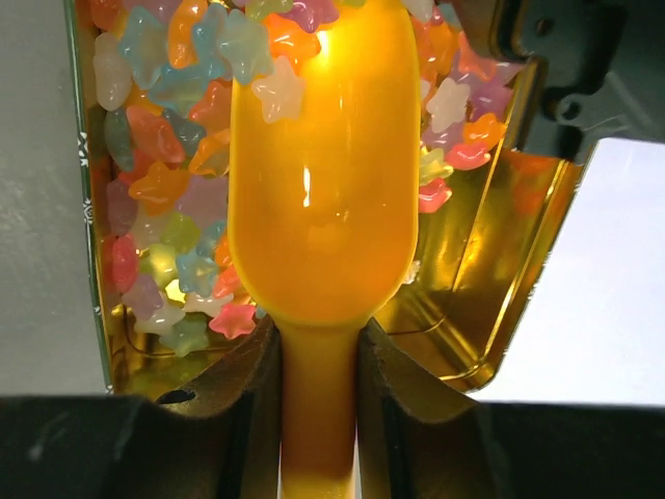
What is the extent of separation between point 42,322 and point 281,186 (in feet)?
0.522

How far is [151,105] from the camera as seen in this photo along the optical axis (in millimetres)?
134

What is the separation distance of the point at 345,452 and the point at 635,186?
0.382 m

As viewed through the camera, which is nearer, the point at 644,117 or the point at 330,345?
the point at 644,117

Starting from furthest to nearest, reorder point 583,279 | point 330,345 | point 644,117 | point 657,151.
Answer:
point 583,279, point 657,151, point 330,345, point 644,117

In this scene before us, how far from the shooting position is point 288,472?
0.109 m

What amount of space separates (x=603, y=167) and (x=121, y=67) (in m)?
0.404

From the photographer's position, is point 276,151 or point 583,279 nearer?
point 276,151

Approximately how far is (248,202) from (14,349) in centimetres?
16.4

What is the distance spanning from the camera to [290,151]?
0.376 ft

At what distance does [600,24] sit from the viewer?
7.3cm

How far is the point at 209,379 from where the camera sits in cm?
8.1

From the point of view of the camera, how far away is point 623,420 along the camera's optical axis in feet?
0.111

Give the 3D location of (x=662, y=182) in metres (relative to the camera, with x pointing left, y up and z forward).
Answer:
(-0.281, 0.060, 0.342)

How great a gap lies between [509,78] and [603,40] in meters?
0.097

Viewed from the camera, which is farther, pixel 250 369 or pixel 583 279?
pixel 583 279

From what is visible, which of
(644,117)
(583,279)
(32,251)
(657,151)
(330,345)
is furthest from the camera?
(583,279)

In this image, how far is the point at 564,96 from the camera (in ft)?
0.255

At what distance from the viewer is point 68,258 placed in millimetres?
188

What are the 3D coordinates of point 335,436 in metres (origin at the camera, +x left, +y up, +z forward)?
(-0.001, -0.049, 0.110)

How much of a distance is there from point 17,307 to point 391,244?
17.8 cm

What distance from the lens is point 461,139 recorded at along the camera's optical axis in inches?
6.77

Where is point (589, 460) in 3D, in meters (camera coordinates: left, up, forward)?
(-0.021, -0.017, 0.033)
